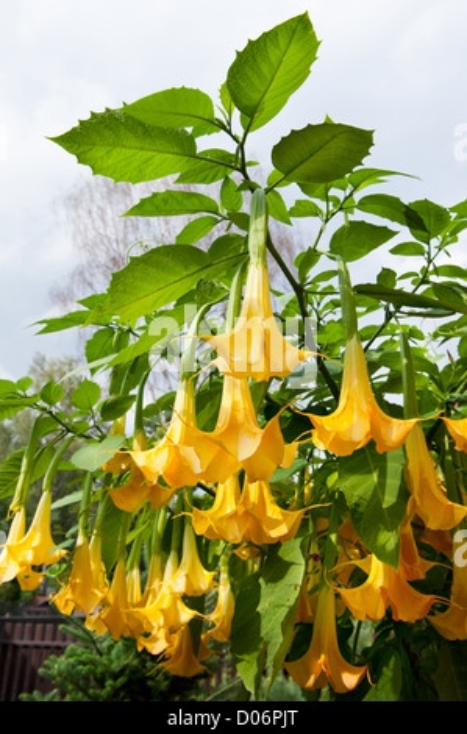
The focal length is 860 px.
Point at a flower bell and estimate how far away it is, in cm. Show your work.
Position in the image: (356, 397)
Edge pixels: (341, 260), (361, 447)
Apparent span = sqrt((361 - 341)^2 + (447 - 260)^2) = 188 px
Physical span ≈ 23.1 cm
Distance = focal length * physical span / apparent span = 860 * 23.1 / 188 = 105.7 cm
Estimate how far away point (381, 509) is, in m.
1.175
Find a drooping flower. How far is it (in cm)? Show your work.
Position in the image: (256, 317)
Edge pixels: (255, 378), (258, 189)
Apparent span = sqrt((258 - 255)^2 + (378 - 189)^2) = 189 px
Physical span ≈ 22.4 cm
Distance = focal length * physical span / apparent span = 860 * 22.4 / 189 = 101.9 cm
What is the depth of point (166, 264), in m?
1.251
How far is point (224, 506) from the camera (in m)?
1.223
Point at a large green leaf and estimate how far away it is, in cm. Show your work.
Position in the image: (160, 280)
Edge pixels: (91, 314), (242, 255)
Apparent span = sqrt((242 - 91)^2 + (314 - 255)^2) = 162 px
Physical span ≈ 23.7 cm
Distance = focal length * physical span / apparent span = 860 * 23.7 / 162 = 125.8 cm
